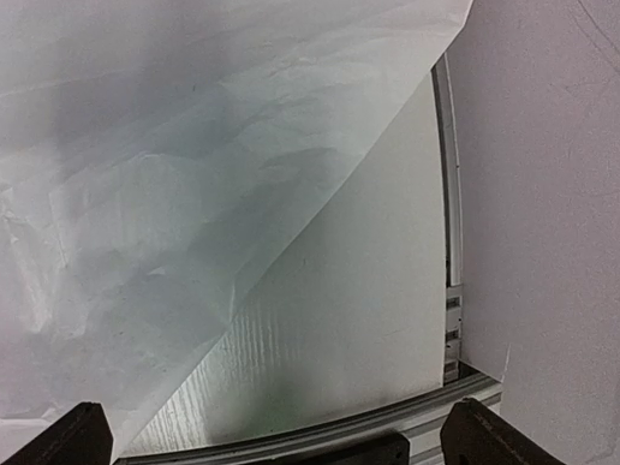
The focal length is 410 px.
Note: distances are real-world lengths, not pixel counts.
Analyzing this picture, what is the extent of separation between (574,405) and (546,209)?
13.7cm

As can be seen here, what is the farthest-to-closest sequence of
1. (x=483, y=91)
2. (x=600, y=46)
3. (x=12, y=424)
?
1. (x=483, y=91)
2. (x=12, y=424)
3. (x=600, y=46)

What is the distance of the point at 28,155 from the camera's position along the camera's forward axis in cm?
20.1

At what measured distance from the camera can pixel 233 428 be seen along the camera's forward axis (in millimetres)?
260

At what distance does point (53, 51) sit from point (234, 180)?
0.141 m

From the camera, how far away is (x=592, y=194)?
208mm

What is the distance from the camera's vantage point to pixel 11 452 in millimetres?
207

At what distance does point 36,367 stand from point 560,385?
350mm

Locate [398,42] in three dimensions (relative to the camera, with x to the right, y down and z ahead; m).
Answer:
(0.066, -0.137, 0.275)

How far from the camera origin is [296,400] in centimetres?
27.3

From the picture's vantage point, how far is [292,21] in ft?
0.813

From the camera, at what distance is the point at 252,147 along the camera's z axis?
0.811 feet

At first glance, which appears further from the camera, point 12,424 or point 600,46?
point 12,424

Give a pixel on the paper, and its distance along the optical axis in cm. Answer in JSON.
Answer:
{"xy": [142, 173], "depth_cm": 22.6}

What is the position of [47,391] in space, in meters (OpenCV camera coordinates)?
(-0.166, 0.104, 0.215)

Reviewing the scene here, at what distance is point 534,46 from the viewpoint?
0.226m

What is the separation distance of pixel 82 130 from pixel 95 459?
19.2 centimetres

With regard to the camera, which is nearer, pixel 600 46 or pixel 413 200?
pixel 600 46
